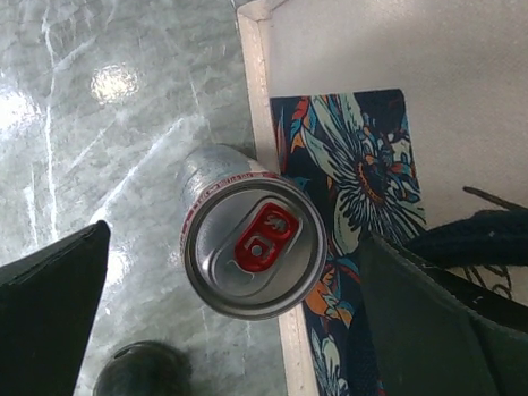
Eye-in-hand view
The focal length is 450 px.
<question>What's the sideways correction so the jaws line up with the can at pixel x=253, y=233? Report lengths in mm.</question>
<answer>7 right</answer>
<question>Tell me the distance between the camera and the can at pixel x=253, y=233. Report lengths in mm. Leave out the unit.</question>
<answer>151</answer>
